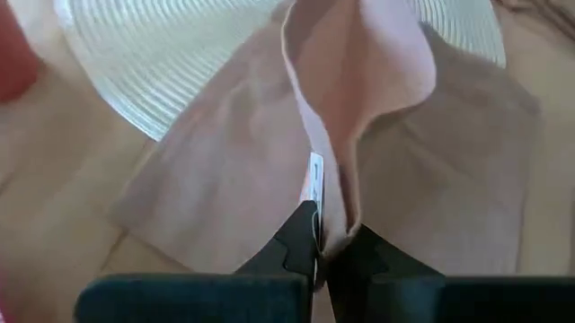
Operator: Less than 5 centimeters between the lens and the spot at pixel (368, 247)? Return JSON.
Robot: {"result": false}
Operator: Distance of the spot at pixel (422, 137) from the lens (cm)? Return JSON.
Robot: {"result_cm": 20.9}
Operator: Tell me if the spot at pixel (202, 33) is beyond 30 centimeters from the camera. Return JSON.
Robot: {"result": false}
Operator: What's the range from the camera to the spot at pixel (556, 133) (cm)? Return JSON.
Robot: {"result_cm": 23.8}
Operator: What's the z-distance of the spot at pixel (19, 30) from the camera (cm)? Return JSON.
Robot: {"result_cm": 16.4}
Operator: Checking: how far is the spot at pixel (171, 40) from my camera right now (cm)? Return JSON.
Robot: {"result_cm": 20.2}
